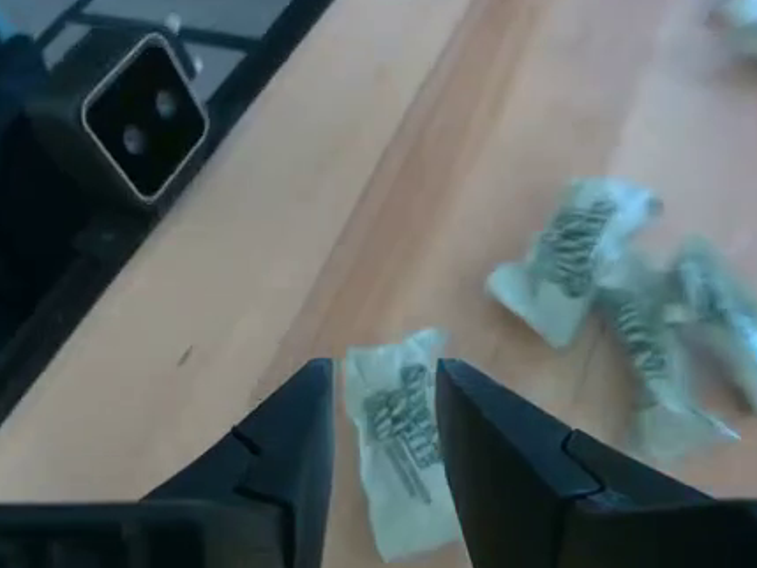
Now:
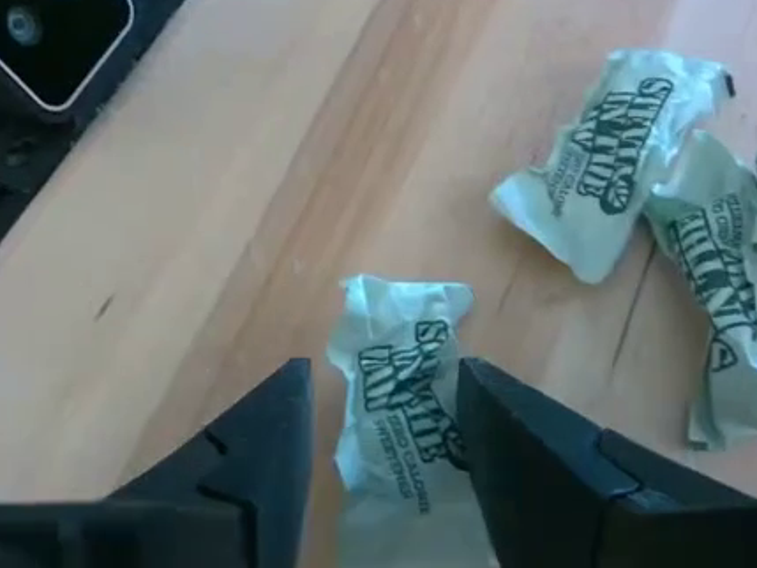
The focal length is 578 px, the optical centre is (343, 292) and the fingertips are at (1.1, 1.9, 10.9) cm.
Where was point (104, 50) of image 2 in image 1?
[185, 154]
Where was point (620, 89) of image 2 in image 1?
[578, 206]
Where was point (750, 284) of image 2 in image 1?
[664, 350]
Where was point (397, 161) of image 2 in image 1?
[415, 253]
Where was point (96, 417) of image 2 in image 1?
[182, 442]
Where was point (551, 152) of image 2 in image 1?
[529, 250]
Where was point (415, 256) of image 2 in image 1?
[430, 326]
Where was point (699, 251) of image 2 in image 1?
[630, 325]
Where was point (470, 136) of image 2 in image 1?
[469, 236]
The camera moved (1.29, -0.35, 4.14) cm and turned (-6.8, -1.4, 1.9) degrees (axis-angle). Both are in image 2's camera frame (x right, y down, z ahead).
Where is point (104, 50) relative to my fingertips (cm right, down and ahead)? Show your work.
Match in image 1: (185, 154)
Lens distortion: small
With the camera's turn undone = (185, 154) rotated by (6.8, 1.4, -1.9) degrees = (189, 86)
Parallax in x = 189 - 104 = 85 px
Pixels from centre = 189 - 343 = -154 px
Depth = (focal length * move right - pixels from centre * move ahead) / parallax = (578 * 1.29 - (-154) * 4.14) / 85 = (745.62 - (-637.56)) / 85 = 1383.18 / 85 = 16.3 cm
Right of the camera ~ -6.8 cm
Down from the camera ~ -6.9 cm
From the fingertips = (right, down, depth) - fingertips = (-6.8, -6.9, 16.3) - (1.1, 1.9, 10.9) = (-7.9, -8.8, 5.4) cm
Is that point where the fingertips would close? no
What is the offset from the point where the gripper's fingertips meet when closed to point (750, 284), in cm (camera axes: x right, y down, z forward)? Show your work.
Match in image 1: (664, 350)
Lens distortion: small
With the camera's turn undone = (664, 350) rotated by (6.8, 1.4, -1.9) degrees = (682, 271)
Parallax in x = 682 - 750 = -68 px
Pixels from centre = 682 - 343 = 339 px
Depth = (focal length * move right - pixels from centre * move ahead) / parallax = (578 * 1.29 - 339 * 4.14) / (-68) = (745.62 - 1403.46) / (-68) = -657.84 / (-68) = 9.7 cm
Right of the camera = (x - centre x) * depth / focal length = (750 - 343) * 9.7 / 578 = 6.8 cm
Down from the camera = (y - centre y) * depth / focal length = (284 - 292) * 9.7 / 578 = -0.1 cm
From the fingertips = (right, down, depth) - fingertips = (6.8, -0.1, 9.7) - (1.1, 1.9, 10.9) = (5.7, -2.0, -1.2) cm
Is that point where the fingertips would close? no
